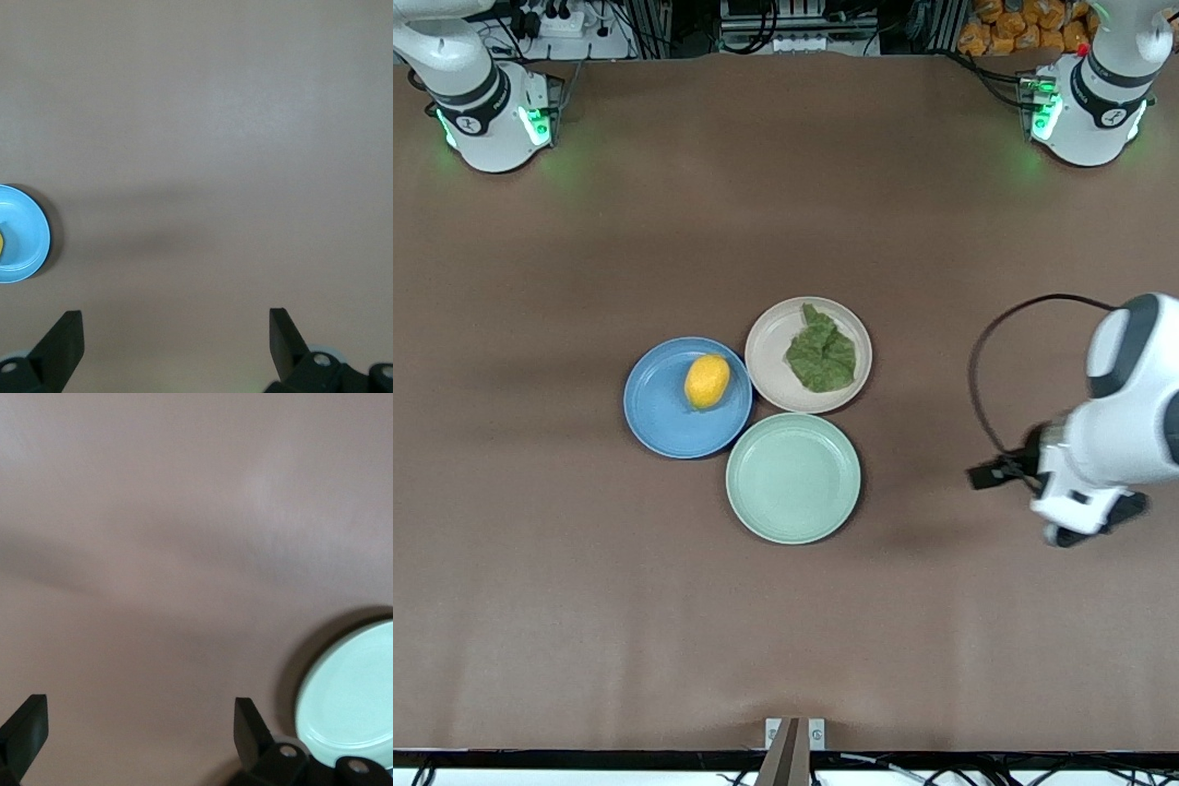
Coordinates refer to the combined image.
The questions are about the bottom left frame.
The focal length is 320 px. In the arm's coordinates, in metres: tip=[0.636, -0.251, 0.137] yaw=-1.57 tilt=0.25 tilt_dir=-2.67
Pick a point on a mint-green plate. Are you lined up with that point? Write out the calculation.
Mint-green plate: at (363, 697)
Where the gripper would land: (133, 613)
Error right in the picture: about 0.252 m
Error up in the picture: about -0.111 m
Picture right, in the arm's axes = (cos(yaw), sin(yaw)) = (cos(-1.57), sin(-1.57)) = (0.001, -1.000)
Picture up, in the arm's axes = (-sin(yaw), cos(yaw)) = (1.000, 0.001)
Move = error right * picture right + error up * picture up = 0.252 * (0.001, -1.000) + (-0.111) * (1.000, 0.001) = (-0.111, -0.252) m
Goal = tip + move = (0.636, -0.251) + (-0.111, -0.252) = (0.525, -0.503) m
Length of the move = sqrt((-0.111)^2 + (-0.252)^2) = 0.275 m
Lined up (within 0.02 m)? 0.275 >= 0.02, so no
